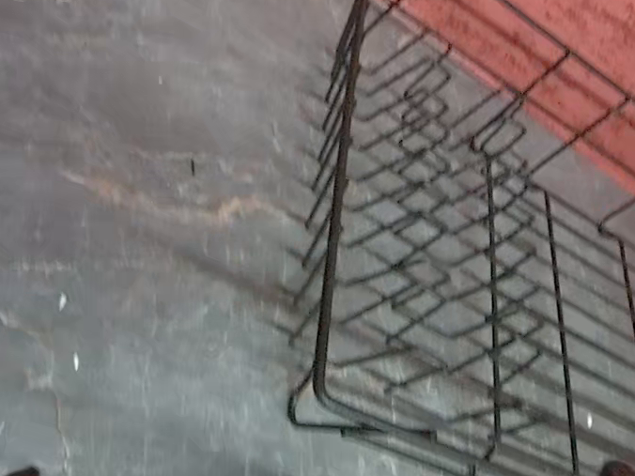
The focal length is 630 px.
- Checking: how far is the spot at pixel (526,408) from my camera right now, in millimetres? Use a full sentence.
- In this image, the depth of the spot at pixel (526,408) is roughly 501 millimetres.
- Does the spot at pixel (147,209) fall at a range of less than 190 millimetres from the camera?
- no
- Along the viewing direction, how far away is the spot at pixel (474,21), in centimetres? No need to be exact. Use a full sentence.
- The estimated depth of the spot at pixel (474,21) from the camera is 61 centimetres.
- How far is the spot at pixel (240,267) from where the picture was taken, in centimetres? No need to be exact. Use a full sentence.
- The spot at pixel (240,267) has a depth from the camera of 40 centimetres.
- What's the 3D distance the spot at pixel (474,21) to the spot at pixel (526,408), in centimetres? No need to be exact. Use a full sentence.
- Measured point to point, the spot at pixel (474,21) and the spot at pixel (526,408) are 34 centimetres apart.
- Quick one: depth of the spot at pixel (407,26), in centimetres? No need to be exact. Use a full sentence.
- Seen from the camera, the spot at pixel (407,26) lies at a depth of 59 centimetres.
